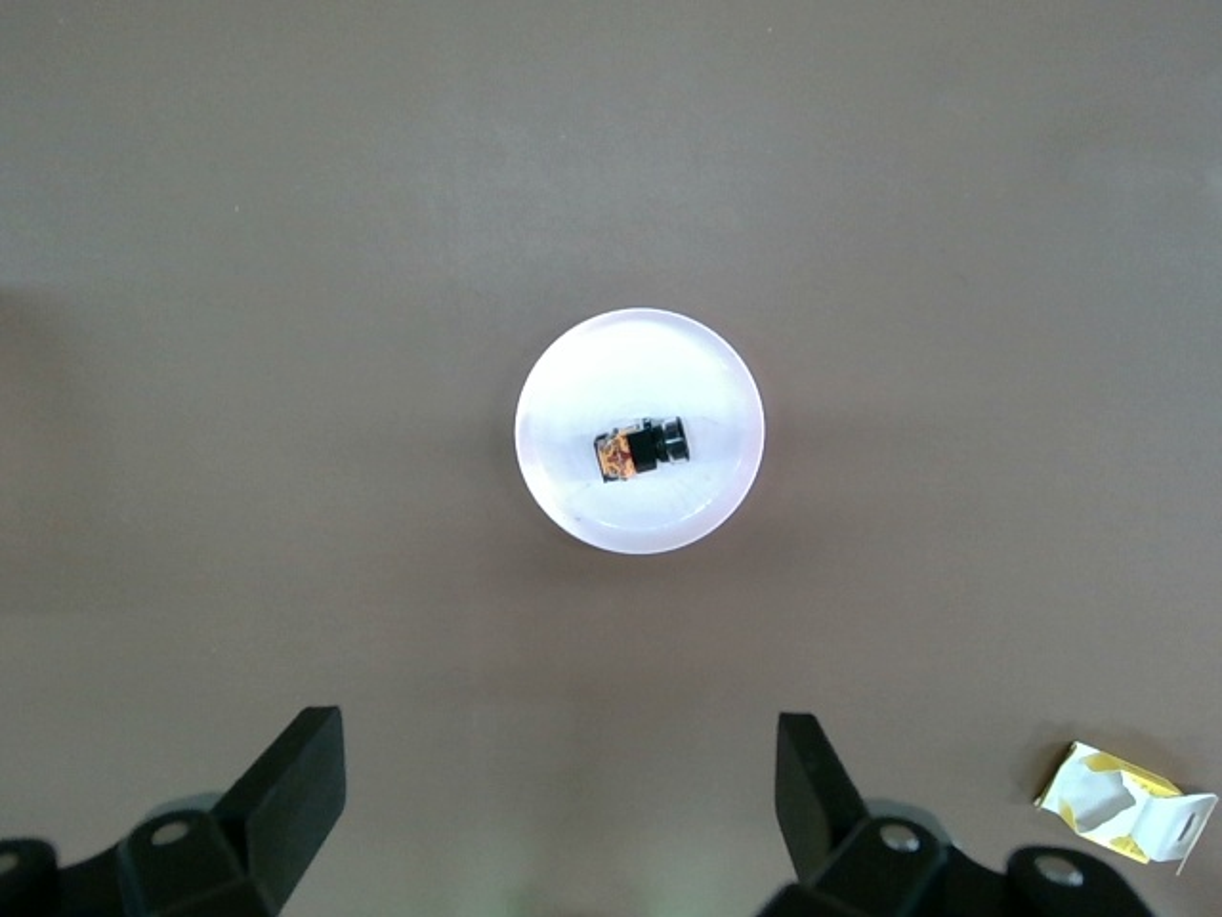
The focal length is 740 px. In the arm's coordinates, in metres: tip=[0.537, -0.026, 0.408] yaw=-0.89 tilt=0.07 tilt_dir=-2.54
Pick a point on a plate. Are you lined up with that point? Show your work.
Plate: pixel (625, 367)
Spot straight below the gripper: (598, 442)
Offset right in the picture: about 0.021 m
Offset up in the picture: about 0.055 m
Picture right, in the arm's axes = (cos(yaw), sin(yaw)) = (cos(-0.89), sin(-0.89)) = (0.629, -0.777)
Picture up, in the arm's axes = (-sin(yaw), cos(yaw)) = (0.777, 0.629)
Move = offset right * picture right + offset up * picture up = 0.021 * (0.629, -0.777) + 0.055 * (0.777, 0.629) = (0.056, 0.018) m
Target = tip + move = (0.537, -0.026) + (0.056, 0.018) = (0.593, -0.008) m
Length of the move = sqrt(0.056^2 + 0.018^2) = 0.059 m
Lined up (within 0.02 m)? 0.059 >= 0.02, so no
